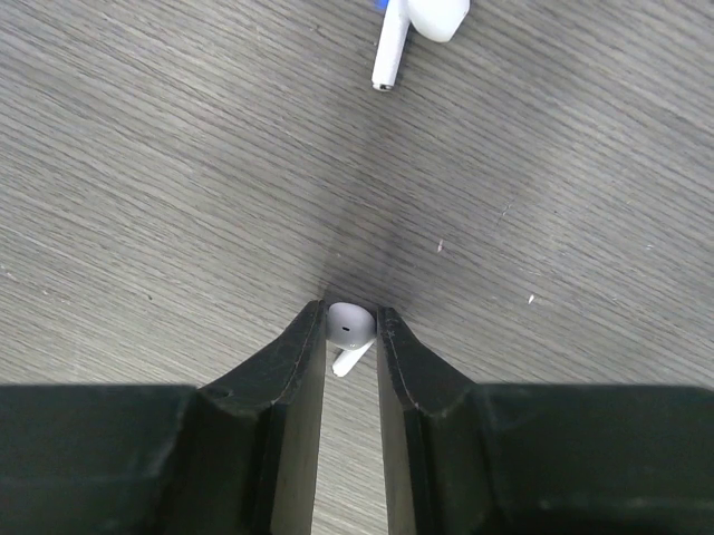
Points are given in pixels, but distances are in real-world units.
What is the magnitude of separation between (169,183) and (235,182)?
0.076 feet

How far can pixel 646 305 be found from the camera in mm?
135

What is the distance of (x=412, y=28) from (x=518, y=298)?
0.281 feet

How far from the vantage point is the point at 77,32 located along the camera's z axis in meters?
0.125

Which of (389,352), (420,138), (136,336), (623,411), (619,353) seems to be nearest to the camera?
(623,411)

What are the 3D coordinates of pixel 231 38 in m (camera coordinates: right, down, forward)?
(-0.035, -0.063, 0.119)

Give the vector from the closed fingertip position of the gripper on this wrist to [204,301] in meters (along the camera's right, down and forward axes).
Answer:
(-0.054, -0.005, 0.010)

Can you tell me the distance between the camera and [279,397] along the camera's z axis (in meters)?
0.074

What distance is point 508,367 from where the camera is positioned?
0.500 ft

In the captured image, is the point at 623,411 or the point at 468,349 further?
the point at 468,349

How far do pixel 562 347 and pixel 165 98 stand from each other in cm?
14.9

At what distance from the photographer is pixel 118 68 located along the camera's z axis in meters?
0.127

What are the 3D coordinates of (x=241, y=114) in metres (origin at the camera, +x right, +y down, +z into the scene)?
(-0.034, -0.045, 0.128)

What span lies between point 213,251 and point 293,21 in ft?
0.250

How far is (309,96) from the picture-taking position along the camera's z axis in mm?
123

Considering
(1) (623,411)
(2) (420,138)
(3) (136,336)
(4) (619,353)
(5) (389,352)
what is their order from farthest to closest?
(3) (136,336) → (4) (619,353) → (2) (420,138) → (5) (389,352) → (1) (623,411)

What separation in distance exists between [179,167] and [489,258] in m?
0.102

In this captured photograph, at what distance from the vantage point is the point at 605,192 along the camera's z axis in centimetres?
12.2

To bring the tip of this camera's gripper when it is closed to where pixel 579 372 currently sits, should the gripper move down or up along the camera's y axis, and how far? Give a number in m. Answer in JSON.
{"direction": "down", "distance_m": 0.018}

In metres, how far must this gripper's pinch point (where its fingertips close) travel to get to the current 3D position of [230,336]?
0.049

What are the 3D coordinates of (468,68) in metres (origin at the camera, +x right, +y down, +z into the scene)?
(0.029, -0.052, 0.114)

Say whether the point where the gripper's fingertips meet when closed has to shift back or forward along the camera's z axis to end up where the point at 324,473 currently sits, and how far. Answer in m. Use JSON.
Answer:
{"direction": "forward", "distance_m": 0.041}

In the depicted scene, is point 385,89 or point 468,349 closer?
point 385,89

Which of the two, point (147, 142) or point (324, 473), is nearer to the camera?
point (147, 142)

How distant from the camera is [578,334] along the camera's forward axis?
0.143m

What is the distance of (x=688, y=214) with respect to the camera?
122 mm

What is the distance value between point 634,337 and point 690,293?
2.1 cm
